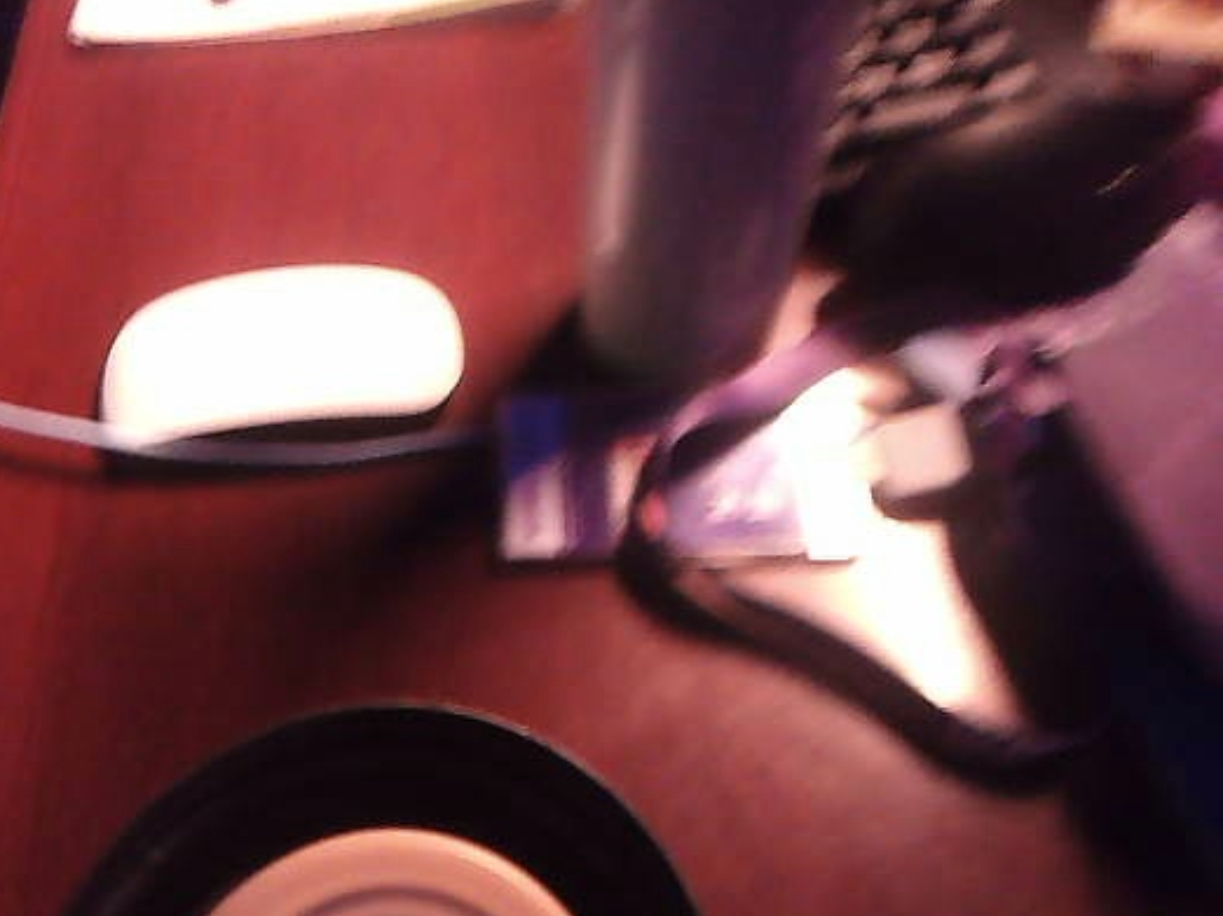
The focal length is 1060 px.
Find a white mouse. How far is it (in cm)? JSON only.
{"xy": [272, 345], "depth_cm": 34.1}
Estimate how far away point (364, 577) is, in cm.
30.9
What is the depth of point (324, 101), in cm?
43.3
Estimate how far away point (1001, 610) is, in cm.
29.2
